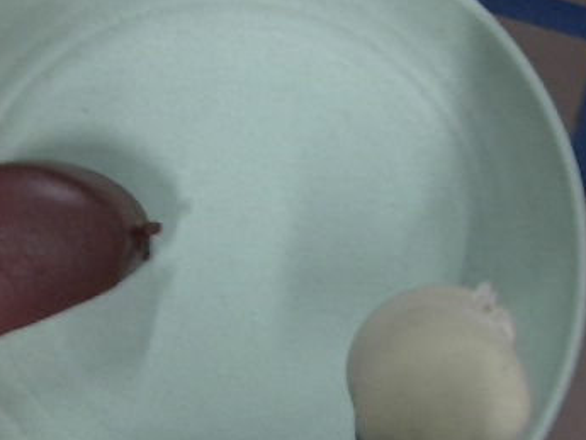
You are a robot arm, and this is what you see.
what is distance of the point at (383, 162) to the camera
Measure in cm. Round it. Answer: 25 cm
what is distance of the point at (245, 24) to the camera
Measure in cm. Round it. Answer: 24 cm
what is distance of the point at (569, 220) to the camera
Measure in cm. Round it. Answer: 22 cm
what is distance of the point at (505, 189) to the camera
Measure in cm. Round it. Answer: 23 cm
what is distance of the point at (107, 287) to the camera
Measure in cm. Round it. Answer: 23 cm
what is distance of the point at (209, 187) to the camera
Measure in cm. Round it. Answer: 25 cm
